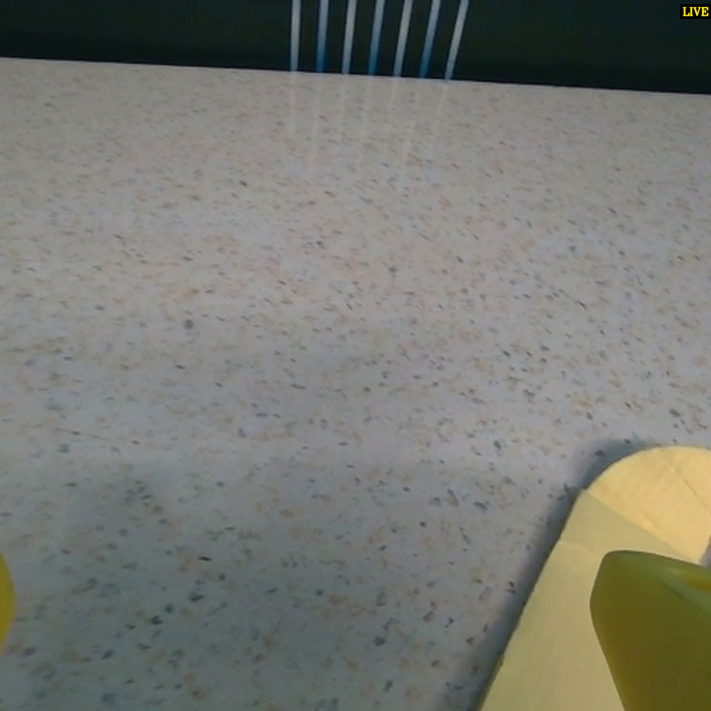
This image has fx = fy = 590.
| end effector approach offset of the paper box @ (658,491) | 8.2 centimeters |
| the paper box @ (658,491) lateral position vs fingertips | right 11.4 centimeters |
